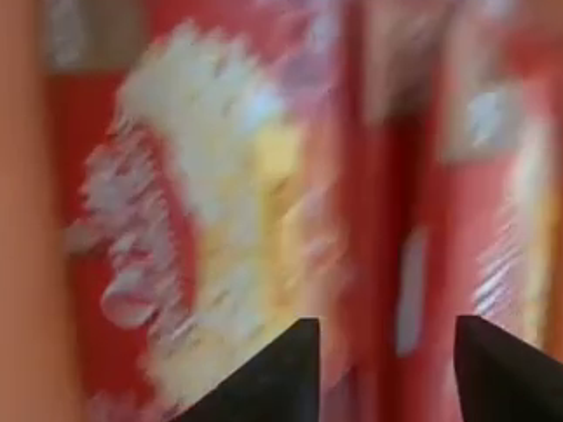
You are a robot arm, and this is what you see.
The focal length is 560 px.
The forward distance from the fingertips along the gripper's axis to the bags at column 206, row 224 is 5.2 centimetres.
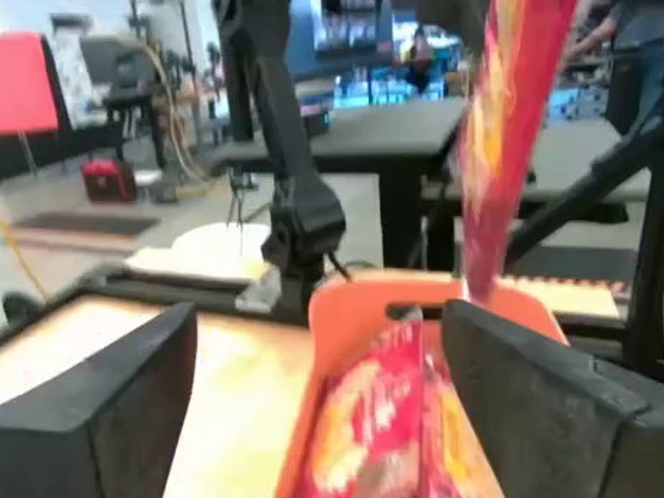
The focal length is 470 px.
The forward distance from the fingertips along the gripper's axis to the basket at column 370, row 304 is 26.8 centimetres.
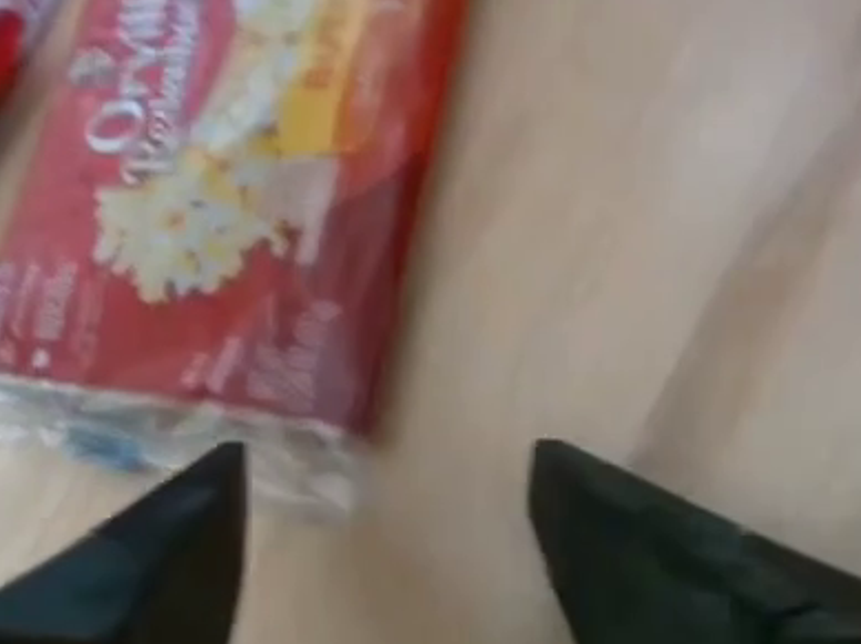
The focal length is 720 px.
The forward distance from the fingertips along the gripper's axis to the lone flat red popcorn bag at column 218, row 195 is 4.7 centimetres.
